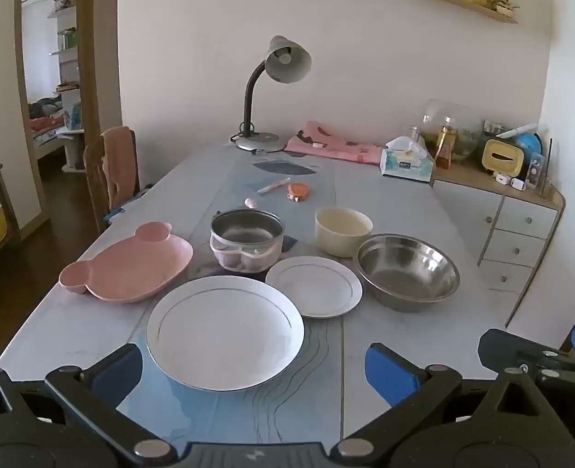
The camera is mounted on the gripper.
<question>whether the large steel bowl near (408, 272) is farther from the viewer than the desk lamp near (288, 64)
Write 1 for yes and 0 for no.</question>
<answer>0</answer>
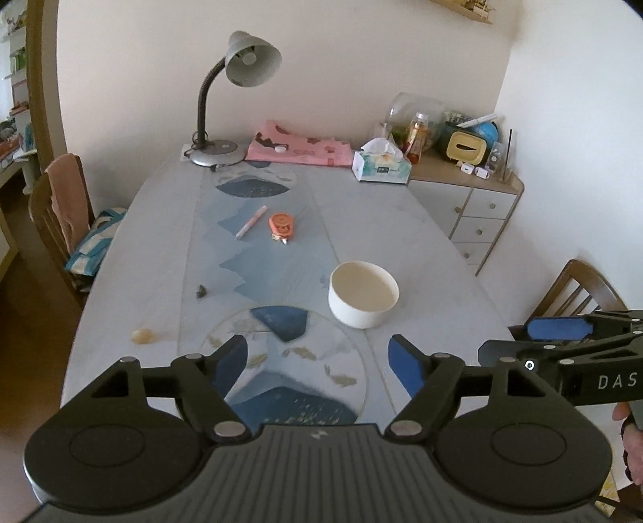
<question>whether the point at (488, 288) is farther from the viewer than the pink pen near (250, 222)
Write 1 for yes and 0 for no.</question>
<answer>1</answer>
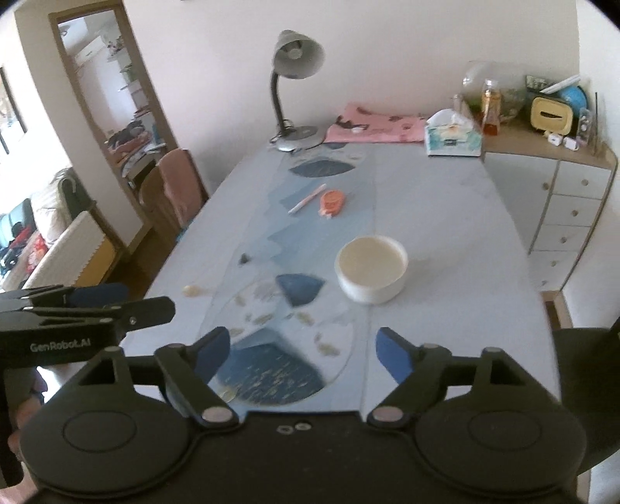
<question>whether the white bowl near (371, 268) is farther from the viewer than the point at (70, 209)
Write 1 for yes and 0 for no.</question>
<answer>0</answer>
